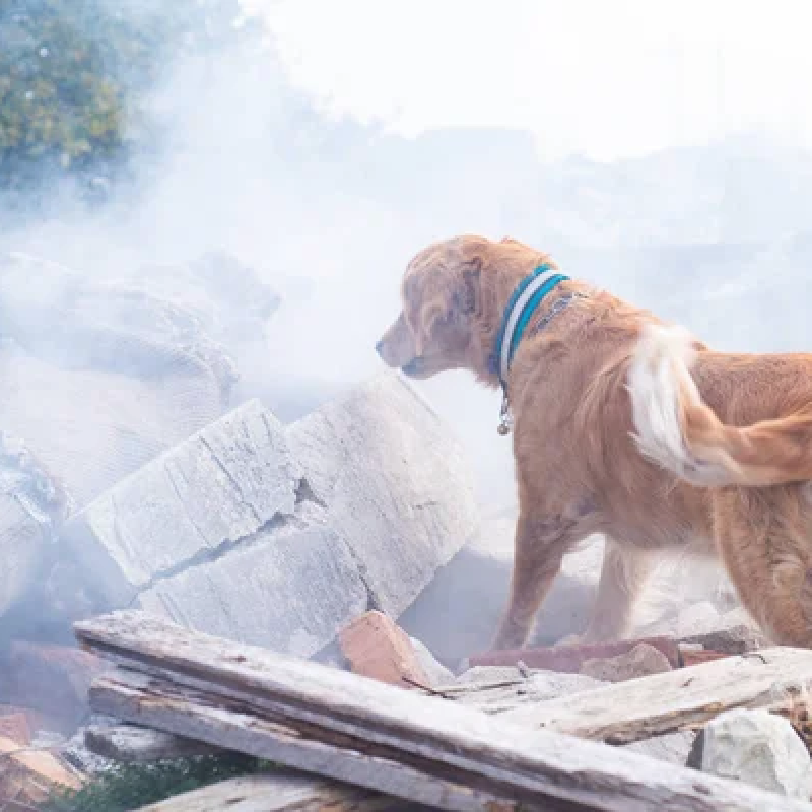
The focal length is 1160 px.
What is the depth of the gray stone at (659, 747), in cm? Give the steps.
Edges: (621, 746), (686, 765)
Physical size ≈ 15.6 cm
Size in the image = √((686 − 621)² + (765 − 746)²) = 68 px
Depth = focal length × physical size ÷ size in the image = 1160 × 15.6 ÷ 68 = 266.1 cm
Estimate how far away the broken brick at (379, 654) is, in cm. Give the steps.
Edges: (370, 610), (411, 687)
Physical size ≈ 30.1 cm
Size in the image = √((411 − 370)² + (687 − 610)²) = 87 px
Depth = focal length × physical size ÷ size in the image = 1160 × 30.1 ÷ 87 = 401.3 cm
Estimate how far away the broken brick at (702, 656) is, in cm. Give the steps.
Edges: (681, 663), (732, 654)
Physical size ≈ 16.9 cm
Size in the image = √((732 − 681)² + (663 − 654)²) = 52 px
Depth = focal length × physical size ÷ size in the image = 1160 × 16.9 ÷ 52 = 377.0 cm
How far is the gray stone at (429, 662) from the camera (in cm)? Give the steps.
Edges: (408, 637), (454, 684)
Physical size ≈ 23.5 cm
Size in the image = √((454 − 408)² + (684 − 637)²) = 66 px
Depth = focal length × physical size ÷ size in the image = 1160 × 23.5 ÷ 66 = 413.0 cm
